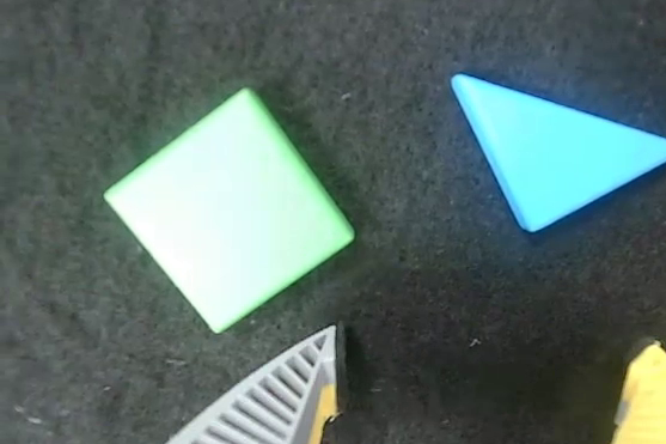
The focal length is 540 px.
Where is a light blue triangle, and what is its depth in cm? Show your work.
Position in the image: (556, 148)
Edge pixels: (531, 231), (570, 108)
Size in pixels = √((570 − 531)² + (231 − 108)²) = 129 px
Actual size ≈ 2.4 cm
Distance from the camera = focal length × actual size / size in pixels = 540 × 2.4 / 129 = 10.0 cm
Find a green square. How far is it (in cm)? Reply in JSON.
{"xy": [226, 207], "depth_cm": 10.6}
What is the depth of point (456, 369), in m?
0.12
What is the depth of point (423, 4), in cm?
10.7
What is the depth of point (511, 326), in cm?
12.3
